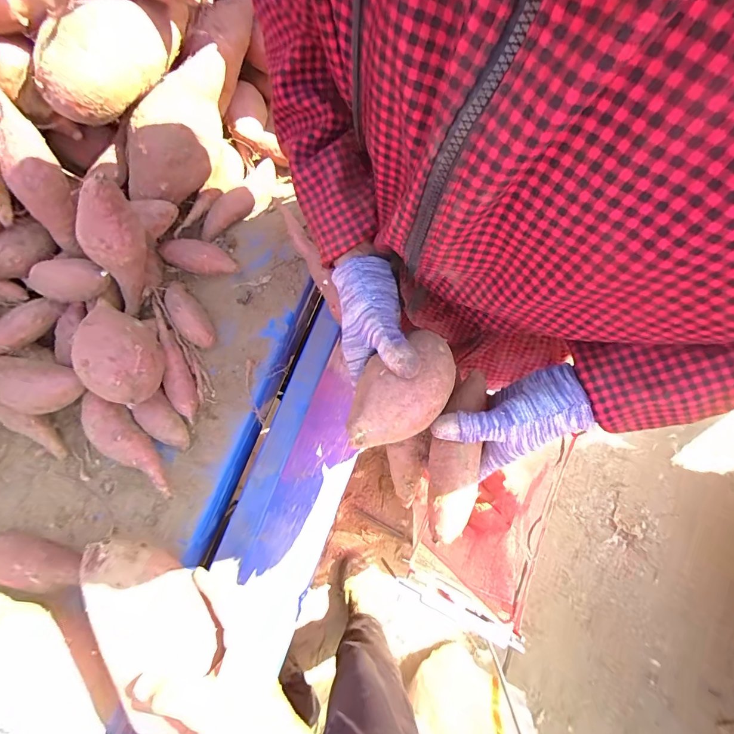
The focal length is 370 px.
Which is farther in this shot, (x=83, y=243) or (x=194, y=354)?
(x=194, y=354)

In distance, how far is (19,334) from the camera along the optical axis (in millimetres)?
429

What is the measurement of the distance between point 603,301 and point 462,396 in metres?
0.159

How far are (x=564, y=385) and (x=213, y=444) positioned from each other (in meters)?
0.392

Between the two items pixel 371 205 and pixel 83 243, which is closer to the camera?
pixel 371 205

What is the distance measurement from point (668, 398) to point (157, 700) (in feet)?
1.436

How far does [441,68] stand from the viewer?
17.1cm

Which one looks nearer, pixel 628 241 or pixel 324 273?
pixel 628 241

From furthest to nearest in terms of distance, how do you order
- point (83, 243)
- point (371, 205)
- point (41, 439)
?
point (41, 439) > point (83, 243) > point (371, 205)

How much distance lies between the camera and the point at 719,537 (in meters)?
1.217

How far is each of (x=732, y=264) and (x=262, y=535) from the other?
48.3 cm

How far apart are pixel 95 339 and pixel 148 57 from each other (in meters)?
0.295

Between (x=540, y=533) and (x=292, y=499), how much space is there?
0.441 metres

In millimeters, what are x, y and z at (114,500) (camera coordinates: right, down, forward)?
(-295, 156, 453)

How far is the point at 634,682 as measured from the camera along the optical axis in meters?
1.166

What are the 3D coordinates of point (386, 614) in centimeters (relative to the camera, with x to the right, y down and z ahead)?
(6.8, 78.9, 119.5)

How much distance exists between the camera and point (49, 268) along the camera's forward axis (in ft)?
1.402

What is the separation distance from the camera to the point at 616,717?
1.155 meters

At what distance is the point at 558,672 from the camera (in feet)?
3.850

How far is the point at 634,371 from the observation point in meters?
0.266

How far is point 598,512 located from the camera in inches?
48.93

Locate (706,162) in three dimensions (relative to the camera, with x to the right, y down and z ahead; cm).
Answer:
(12.9, -7.8, 13.2)

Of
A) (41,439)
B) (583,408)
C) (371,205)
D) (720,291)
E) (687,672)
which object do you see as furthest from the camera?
(687,672)
